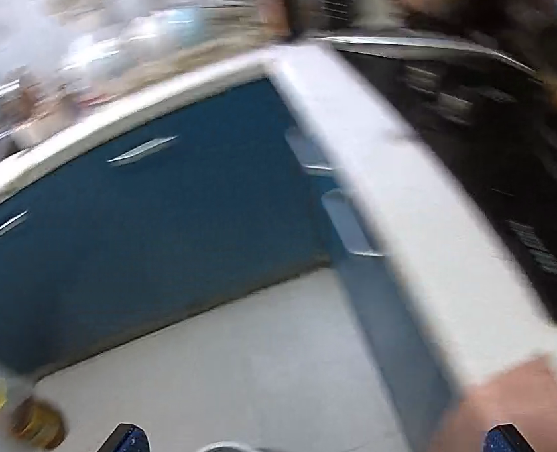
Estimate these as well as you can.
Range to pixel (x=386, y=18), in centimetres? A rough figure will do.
85 cm
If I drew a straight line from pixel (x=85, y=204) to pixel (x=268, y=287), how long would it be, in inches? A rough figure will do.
26 in
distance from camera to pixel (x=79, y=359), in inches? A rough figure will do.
52 in
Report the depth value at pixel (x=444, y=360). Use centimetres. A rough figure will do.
31 cm
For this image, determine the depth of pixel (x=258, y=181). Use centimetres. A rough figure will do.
102 cm
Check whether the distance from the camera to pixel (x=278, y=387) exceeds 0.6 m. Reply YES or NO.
YES
